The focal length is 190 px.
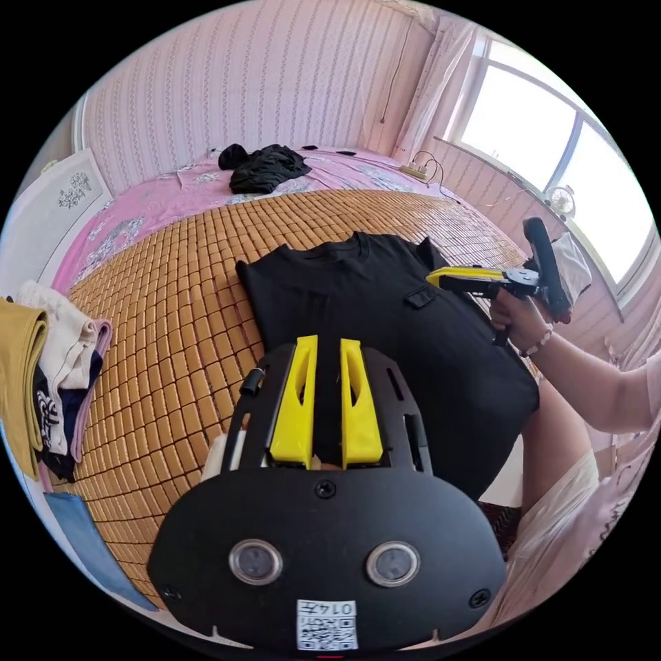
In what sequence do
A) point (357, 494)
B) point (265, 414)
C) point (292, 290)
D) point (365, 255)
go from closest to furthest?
point (357, 494), point (265, 414), point (292, 290), point (365, 255)

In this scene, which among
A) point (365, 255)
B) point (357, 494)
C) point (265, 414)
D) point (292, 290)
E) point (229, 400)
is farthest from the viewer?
point (365, 255)

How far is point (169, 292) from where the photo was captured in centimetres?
26.6

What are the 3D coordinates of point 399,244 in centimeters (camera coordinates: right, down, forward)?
(15.7, -22.2, 41.6)

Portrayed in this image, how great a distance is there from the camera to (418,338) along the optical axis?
295 millimetres

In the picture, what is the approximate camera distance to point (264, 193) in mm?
490

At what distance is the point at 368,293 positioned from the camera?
32.4 centimetres

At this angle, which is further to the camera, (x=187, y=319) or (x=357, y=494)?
(x=187, y=319)

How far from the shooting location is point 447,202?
76.1 centimetres

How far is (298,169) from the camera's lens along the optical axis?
23.38 inches

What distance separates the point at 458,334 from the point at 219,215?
2.052 feet

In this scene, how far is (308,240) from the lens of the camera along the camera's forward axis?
0.380m

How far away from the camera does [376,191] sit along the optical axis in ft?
2.028

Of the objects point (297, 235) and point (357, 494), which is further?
point (297, 235)

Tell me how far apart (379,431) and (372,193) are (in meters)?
0.786

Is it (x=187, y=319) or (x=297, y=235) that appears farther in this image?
(x=297, y=235)

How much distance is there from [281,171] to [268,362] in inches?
29.47

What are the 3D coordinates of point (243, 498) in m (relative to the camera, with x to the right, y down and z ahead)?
(-0.026, 0.046, 0.041)

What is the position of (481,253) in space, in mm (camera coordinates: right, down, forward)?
(529, -301, 532)

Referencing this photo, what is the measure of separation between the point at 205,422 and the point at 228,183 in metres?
0.801

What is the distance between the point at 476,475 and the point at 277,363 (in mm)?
328

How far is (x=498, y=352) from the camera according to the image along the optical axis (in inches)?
12.40

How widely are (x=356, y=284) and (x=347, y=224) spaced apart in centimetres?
22.2
